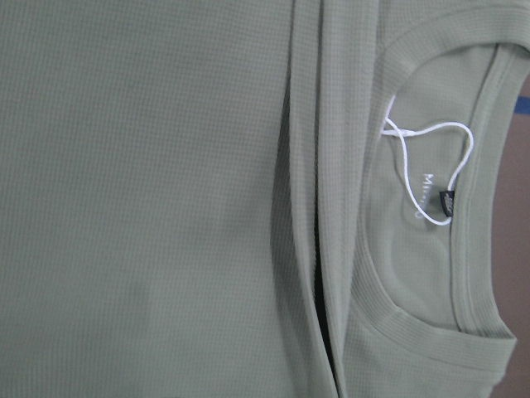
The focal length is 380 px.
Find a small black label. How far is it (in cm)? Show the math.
Location: (445, 195)
Opposite edges: (447, 191), (447, 215)
Apparent size = 215 - 191 = 24 px
True size ~ 1.3 cm
Distance from the camera = focal length * true size / apparent size = 380 * 1.3 / 24 = 20.6 cm
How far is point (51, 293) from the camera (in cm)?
18.4
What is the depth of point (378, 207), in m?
0.206
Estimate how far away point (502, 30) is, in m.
0.203
